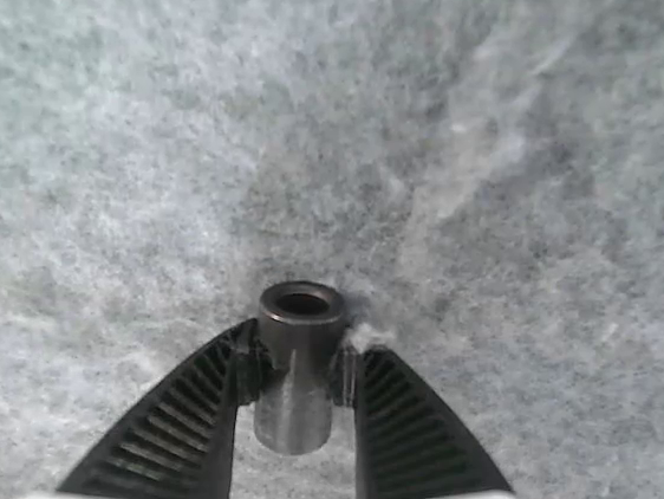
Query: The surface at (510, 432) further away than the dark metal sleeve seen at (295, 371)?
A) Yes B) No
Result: A
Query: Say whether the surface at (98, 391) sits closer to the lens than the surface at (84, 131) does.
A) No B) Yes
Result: A
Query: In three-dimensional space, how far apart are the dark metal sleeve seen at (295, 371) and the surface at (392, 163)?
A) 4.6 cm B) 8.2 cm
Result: A
